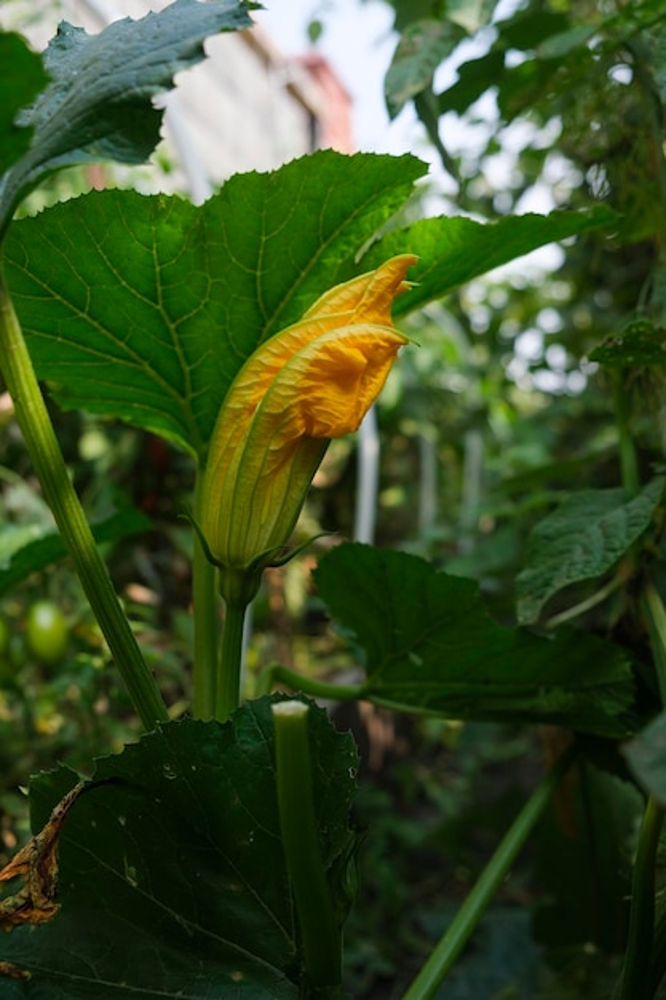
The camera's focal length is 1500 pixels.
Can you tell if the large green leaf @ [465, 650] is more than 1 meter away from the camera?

no

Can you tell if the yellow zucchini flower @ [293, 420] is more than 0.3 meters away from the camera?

yes

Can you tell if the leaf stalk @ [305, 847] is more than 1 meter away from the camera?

no

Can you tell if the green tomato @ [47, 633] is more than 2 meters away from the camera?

no

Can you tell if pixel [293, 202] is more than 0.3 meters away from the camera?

yes

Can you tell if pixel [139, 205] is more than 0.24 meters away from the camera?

yes

